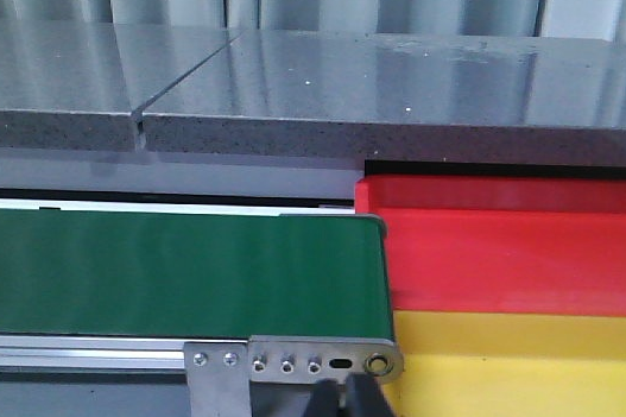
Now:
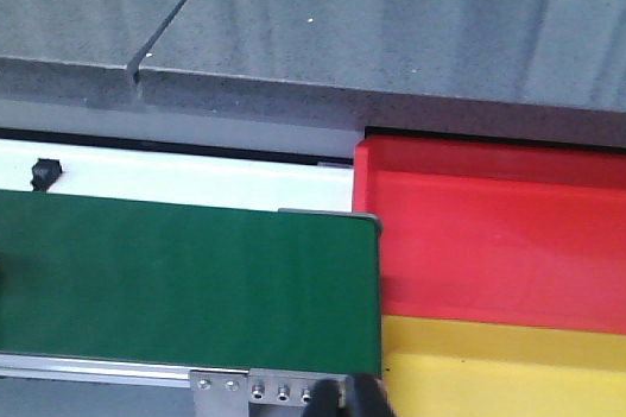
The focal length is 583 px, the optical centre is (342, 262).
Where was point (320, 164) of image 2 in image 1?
[321, 206]
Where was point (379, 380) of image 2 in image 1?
[392, 345]
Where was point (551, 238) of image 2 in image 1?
[563, 254]
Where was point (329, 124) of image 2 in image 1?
[328, 161]
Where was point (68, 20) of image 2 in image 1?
[77, 87]
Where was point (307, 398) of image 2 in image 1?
[313, 370]
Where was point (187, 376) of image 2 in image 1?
[181, 352]
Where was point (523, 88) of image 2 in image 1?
[516, 117]
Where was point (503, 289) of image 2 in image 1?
[519, 296]
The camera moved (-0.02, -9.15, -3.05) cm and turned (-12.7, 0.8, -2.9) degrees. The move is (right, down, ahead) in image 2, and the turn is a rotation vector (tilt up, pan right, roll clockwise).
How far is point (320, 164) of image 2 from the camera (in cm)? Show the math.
Same point in image 1: (321, 206)
Lens distortion: small
Corrected for the turn = (321, 206) rotated by (12.7, -0.8, 2.9) degrees = (318, 69)
Disparity in y = 69 - 164 = -95 px
Pixels from centre = 69 - 262 = -193 px
Depth = (focal length · move down - pixels from centre · move ahead) / disparity = (583 · (-9.15) - (-193) · (-3.05)) / (-95) = (-5334.45 - 588.65) / (-95) = -5923.1 / (-95) = 62.3 cm
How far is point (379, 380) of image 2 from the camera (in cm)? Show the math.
Same point in image 1: (392, 345)
Lens distortion: small
Corrected for the turn = (392, 345) rotated by (12.7, -0.8, 2.9) degrees = (382, 217)
Disparity in y = 217 - 380 = -163 px
Pixels from centre = 217 - 262 = -45 px
Depth = (focal length · move down - pixels from centre · move ahead) / disparity = (583 · (-9.15) - (-45) · (-3.05)) / (-163) = (-5334.45 - 137.25) / (-163) = -5471.7 / (-163) = 33.6 cm
